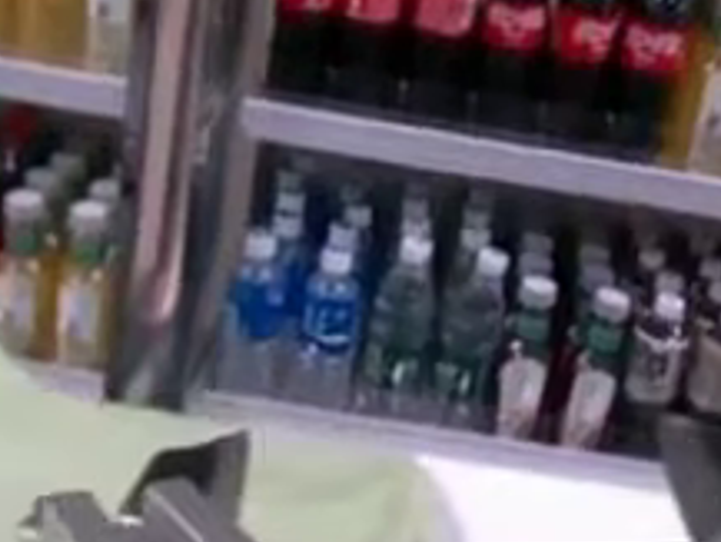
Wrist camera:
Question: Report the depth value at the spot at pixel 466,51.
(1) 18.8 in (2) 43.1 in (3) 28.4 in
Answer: 2

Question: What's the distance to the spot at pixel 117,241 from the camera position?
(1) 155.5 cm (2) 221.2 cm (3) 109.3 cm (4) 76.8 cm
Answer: 3

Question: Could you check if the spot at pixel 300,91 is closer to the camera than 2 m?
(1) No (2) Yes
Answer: 2

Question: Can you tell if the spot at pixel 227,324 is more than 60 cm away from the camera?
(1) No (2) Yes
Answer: 2

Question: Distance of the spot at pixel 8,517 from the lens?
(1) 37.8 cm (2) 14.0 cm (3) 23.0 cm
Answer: 1

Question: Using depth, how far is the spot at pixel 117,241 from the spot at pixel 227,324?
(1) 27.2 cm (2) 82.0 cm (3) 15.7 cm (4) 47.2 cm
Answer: 3

